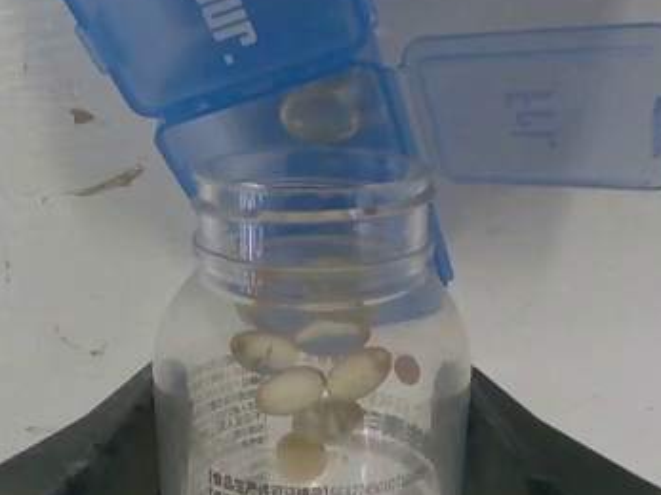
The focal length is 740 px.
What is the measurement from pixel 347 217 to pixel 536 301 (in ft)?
0.318

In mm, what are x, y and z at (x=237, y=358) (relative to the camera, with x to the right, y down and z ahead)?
(-13, 16, 105)

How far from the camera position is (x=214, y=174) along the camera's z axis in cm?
11.0

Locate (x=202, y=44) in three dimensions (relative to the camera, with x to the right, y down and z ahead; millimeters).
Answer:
(-18, -28, 104)

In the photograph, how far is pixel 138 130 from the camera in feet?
0.466

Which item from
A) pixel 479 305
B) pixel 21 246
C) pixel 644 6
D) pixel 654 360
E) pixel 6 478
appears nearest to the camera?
pixel 6 478

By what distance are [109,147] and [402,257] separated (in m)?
0.068

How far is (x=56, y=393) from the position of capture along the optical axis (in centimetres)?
19.9

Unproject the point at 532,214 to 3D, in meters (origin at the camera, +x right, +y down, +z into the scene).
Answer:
(0.044, -0.007, 0.165)

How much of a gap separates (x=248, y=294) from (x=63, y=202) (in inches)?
2.58

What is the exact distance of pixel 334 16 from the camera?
10.3cm

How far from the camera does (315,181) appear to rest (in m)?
0.106

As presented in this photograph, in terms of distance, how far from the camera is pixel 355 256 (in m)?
0.106

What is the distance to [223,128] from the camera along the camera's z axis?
115mm

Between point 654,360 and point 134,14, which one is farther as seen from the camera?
point 654,360

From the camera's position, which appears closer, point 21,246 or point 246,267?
point 246,267

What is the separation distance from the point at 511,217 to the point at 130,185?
3.24 inches

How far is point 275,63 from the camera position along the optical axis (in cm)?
10.7

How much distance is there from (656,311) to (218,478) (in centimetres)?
13.4

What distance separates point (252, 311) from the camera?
0.348 ft

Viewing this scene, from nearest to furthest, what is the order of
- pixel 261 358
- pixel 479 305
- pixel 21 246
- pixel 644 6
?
pixel 261 358 < pixel 644 6 < pixel 21 246 < pixel 479 305

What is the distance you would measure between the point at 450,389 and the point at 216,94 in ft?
0.187

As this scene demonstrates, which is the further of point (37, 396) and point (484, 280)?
point (37, 396)
